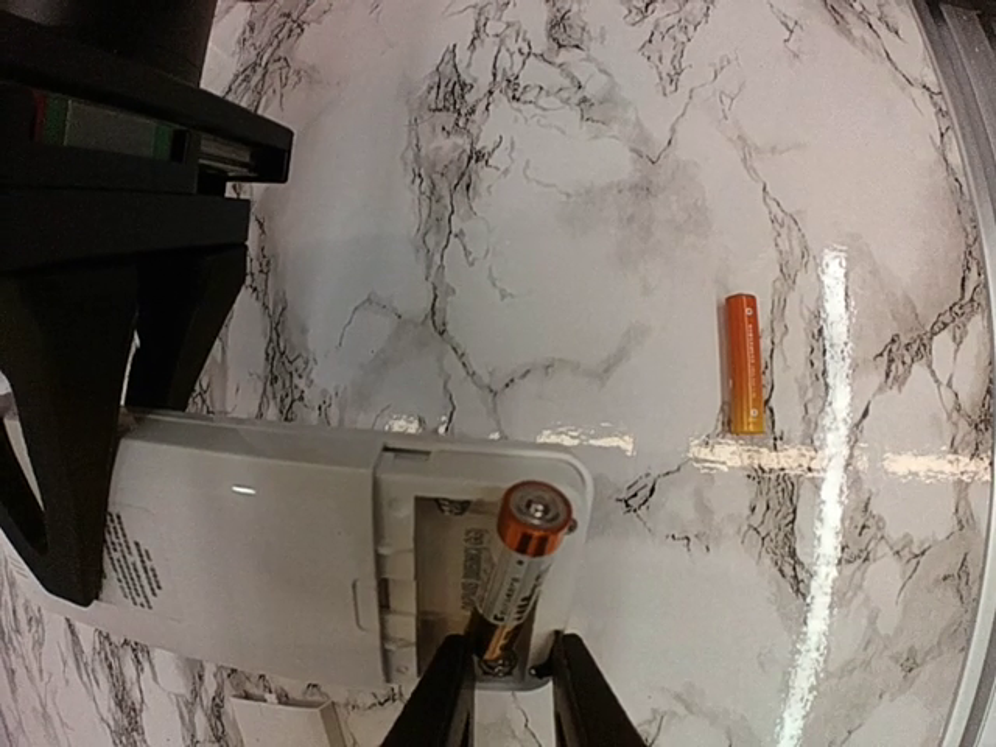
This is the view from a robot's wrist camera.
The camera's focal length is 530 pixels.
Would it be wrong to say the gripper is to the right of the white remote control in the wrist camera image?
Options: no | yes
-> no
Suppose a haze effect is added that grows stronger toward the bottom of the picture; which of the gold battery located at (515,562) or the orange-red battery located at (744,364) looks hazier?
Options: the orange-red battery | the gold battery
-> the gold battery
Which way in the image would the white remote control need to slide to cover the gold battery located at (515,562), right or left?
Options: left | right
-> right
If the gold battery located at (515,562) is handed over to where the orange-red battery located at (744,364) sits, which way does it travel in the image, left or right?
Options: right | left
-> right
If the white remote control is ranked as less distant from the camera than the orange-red battery located at (744,364), is that ranking wrong or correct?
Options: correct | wrong
-> correct
Suppose a haze effect is added that grows stronger toward the bottom of the picture; which of the gold battery located at (515,562) or the orange-red battery located at (744,364) looks hazier?
Options: the orange-red battery | the gold battery
-> the gold battery
